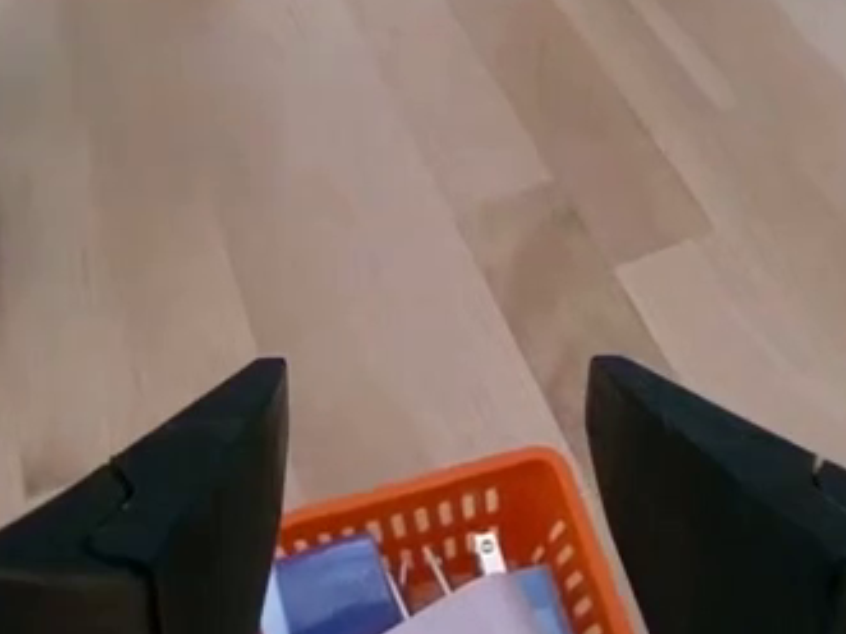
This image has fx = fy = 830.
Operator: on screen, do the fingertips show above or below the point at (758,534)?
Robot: above
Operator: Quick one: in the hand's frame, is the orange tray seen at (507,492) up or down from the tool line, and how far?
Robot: 9.1 cm down
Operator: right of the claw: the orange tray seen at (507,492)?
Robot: yes
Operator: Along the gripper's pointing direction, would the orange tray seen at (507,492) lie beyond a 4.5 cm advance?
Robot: yes
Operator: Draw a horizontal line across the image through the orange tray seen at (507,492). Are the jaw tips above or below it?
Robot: above
